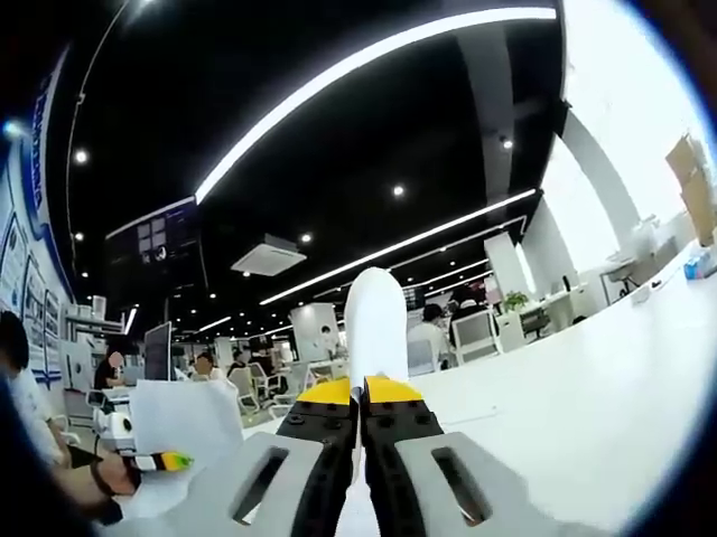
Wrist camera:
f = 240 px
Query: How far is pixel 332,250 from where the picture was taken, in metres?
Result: 4.51m
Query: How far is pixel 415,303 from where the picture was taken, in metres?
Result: 3.23m
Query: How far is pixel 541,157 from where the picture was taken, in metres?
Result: 2.68m
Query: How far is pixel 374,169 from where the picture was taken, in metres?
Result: 2.83m
